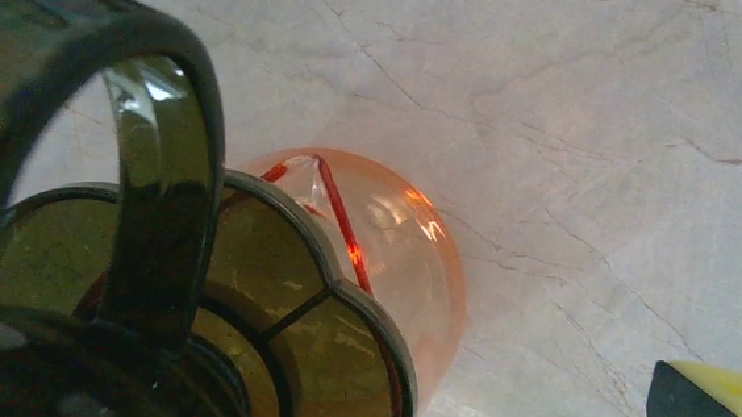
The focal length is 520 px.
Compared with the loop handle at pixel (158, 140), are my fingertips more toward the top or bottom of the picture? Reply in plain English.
The fingertips are nearer the bottom of the picture than the loop handle at pixel (158, 140).
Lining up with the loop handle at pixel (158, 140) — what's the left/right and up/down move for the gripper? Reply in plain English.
To center the loop handle at pixel (158, 140) on the tool axis, the gripper moves 3.2 cm left and 5.1 cm up.
